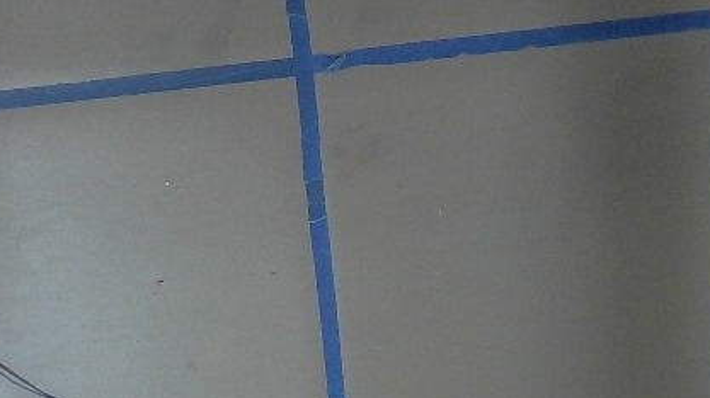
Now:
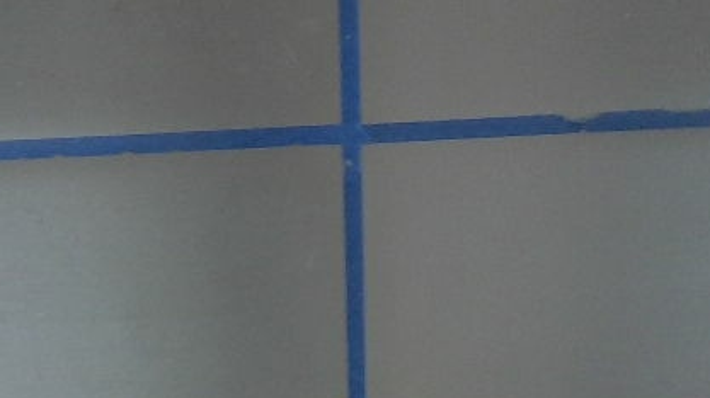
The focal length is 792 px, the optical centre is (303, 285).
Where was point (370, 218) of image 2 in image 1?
out of view
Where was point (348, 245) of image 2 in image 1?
out of view
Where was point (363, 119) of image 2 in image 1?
out of view
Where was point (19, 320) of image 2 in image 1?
[418, 219]
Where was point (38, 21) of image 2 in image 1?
out of view
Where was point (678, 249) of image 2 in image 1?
out of view
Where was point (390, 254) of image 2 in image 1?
out of view
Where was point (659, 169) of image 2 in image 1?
out of view
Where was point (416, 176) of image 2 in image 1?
out of view
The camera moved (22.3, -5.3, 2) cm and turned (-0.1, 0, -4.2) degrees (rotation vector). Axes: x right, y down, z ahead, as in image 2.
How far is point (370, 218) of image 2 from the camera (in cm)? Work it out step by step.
In image 1: out of view, so can't triangulate
Depth by eye: about 41.5 cm
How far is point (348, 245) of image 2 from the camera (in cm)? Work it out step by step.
In image 1: out of view, so can't triangulate
Depth by eye: about 41.8 cm
